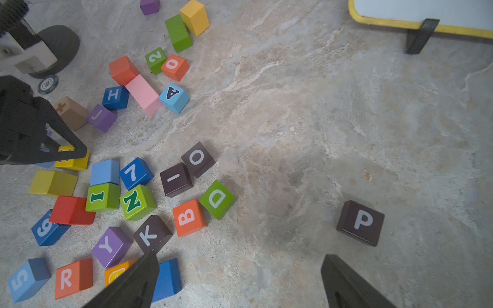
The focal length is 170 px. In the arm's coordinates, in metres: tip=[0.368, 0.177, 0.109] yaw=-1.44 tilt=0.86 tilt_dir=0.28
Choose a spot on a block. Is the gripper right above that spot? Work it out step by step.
Block: pixel (173, 97)
Going straight down, the gripper lands at: (256, 250)
Gap right in the image ≈ -0.106 m
Gap up in the image ≈ 0.181 m
Image right, in the arm's axes = (cos(yaw), sin(yaw)) = (cos(-1.44), sin(-1.44)) = (0.130, -0.991)
Image up, in the arm's axes = (-sin(yaw), cos(yaw)) = (0.991, 0.130)
Move = gap right × image right + gap up × image up = -0.106 × (0.130, -0.991) + 0.181 × (0.991, 0.130) = (0.166, 0.129) m
Target = tip + move = (0.368, 0.177) + (0.166, 0.129) = (0.534, 0.306) m
Length of the move = √(0.166² + 0.129²) = 0.210 m
Lined up (within 0.02 m)? 0.210 ≥ 0.02, so no
